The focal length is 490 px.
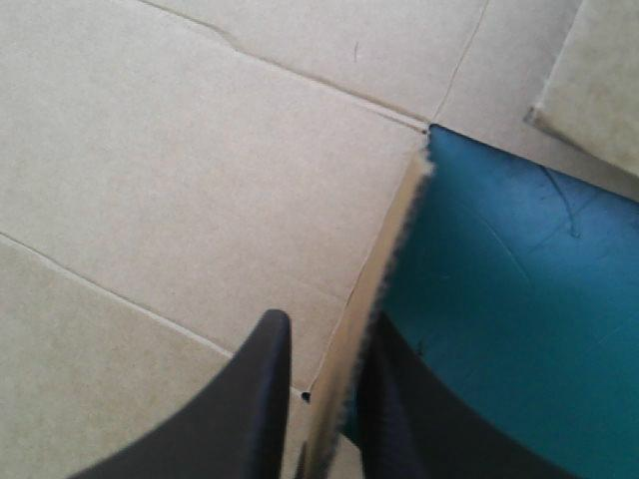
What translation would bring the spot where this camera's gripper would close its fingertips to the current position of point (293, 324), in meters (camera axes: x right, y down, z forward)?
(-0.010, 0.008, 0.058)

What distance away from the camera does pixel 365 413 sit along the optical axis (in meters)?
0.10

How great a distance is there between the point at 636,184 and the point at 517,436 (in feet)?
0.29

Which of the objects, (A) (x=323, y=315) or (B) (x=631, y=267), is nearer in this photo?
(B) (x=631, y=267)

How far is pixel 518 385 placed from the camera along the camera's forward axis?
6.41 inches

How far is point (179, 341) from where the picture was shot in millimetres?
193

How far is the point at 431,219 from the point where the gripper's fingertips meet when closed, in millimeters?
63

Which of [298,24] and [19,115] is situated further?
[19,115]

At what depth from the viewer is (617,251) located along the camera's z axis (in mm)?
151

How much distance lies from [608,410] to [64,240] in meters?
0.21

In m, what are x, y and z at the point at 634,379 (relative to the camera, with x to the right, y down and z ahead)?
(0.098, 0.051, 0.154)

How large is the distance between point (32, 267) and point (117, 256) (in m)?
0.04

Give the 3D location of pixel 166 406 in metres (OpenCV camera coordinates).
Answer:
(-0.060, 0.076, 0.198)

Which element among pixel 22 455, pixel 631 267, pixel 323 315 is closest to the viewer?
pixel 631 267

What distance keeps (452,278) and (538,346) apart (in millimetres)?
34

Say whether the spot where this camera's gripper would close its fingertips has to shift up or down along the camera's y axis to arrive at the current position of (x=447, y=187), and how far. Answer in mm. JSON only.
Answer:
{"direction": "up", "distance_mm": 42}

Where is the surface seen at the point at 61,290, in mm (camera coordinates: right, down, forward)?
(-105, 31, 204)

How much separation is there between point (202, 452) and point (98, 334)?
6.20 inches

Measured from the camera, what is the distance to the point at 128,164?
0.622 feet

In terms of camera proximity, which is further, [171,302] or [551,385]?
[171,302]

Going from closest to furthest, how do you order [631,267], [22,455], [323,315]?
[631,267] < [323,315] < [22,455]

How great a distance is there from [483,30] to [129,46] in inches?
4.90

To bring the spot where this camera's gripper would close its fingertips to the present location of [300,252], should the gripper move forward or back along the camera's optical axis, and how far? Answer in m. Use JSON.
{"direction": "forward", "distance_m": 0.054}

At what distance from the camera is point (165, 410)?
198mm

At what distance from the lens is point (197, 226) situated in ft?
0.61

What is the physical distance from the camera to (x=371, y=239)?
0.554 feet

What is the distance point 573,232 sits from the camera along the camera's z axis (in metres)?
0.15
